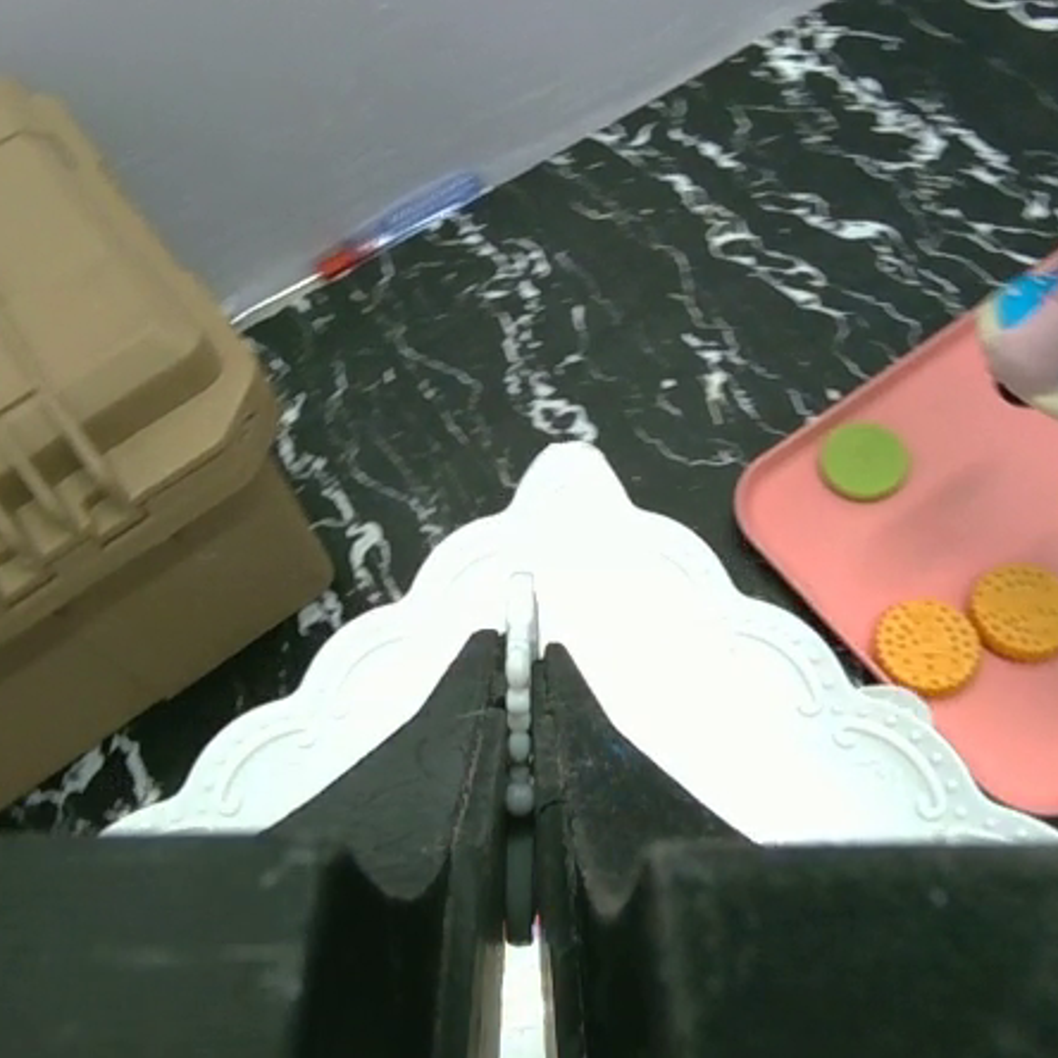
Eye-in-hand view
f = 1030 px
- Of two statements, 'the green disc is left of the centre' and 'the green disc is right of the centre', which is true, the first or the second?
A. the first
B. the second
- B
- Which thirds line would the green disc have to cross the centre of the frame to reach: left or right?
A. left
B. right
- A
